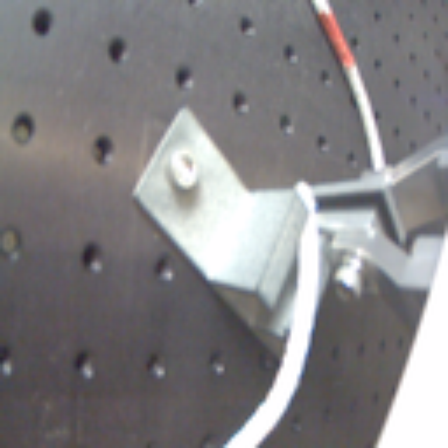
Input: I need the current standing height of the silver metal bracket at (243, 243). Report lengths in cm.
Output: roughly 2.7 centimeters
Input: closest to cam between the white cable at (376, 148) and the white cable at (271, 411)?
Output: the white cable at (271, 411)
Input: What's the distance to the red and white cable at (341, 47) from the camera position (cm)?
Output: roughly 16.6 centimeters
